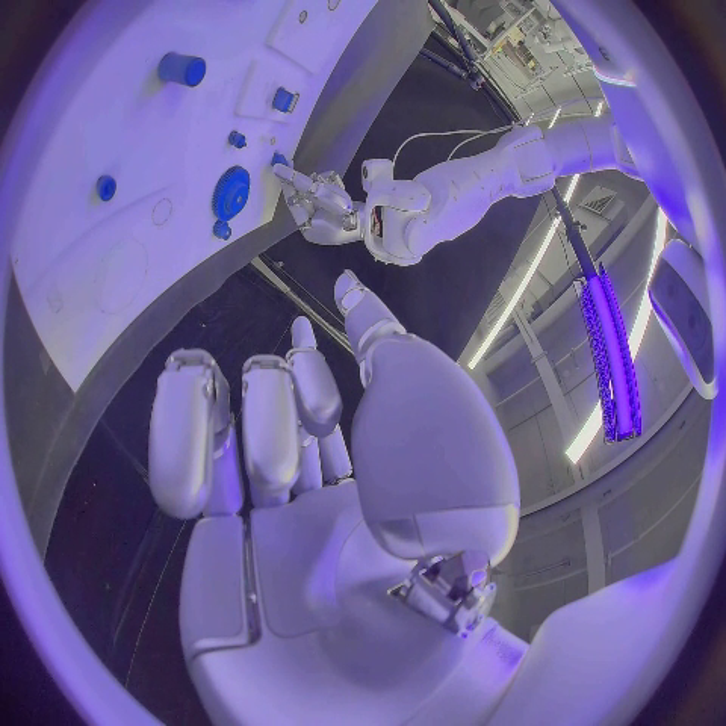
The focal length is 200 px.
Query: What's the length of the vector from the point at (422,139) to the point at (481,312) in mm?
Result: roughly 888 mm
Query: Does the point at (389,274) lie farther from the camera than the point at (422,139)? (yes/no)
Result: yes
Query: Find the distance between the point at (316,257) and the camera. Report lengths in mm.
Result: roughly 1077 mm
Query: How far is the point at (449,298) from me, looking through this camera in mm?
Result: roughly 1148 mm
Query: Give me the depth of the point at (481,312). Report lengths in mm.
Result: roughly 1158 mm
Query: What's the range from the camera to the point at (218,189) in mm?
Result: roughly 170 mm
